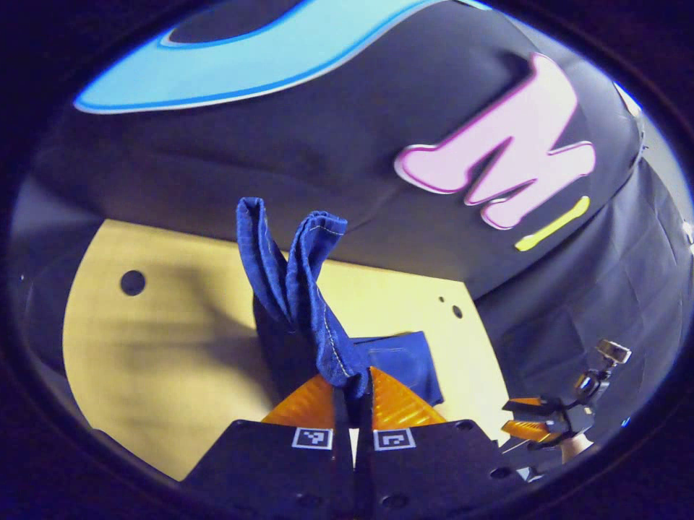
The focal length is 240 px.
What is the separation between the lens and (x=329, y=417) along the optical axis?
7.3cm

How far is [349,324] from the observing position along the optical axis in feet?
1.515

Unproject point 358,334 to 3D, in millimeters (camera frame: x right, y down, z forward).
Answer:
(24, 176, 461)

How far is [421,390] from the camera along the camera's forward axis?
406mm

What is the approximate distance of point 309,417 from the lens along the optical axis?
0.072m

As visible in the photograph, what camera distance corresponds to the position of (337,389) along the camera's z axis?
0.100m

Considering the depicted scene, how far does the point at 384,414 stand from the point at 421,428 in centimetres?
2.1

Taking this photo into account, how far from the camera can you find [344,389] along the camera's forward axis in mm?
100

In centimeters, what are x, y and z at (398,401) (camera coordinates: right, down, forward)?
(2.3, 7.2, 8.3)

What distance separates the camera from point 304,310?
11.0 cm

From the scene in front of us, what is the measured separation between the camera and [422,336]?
52.3 centimetres

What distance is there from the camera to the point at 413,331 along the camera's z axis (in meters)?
0.547

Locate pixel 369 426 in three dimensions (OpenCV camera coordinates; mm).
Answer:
(8, 70, 64)
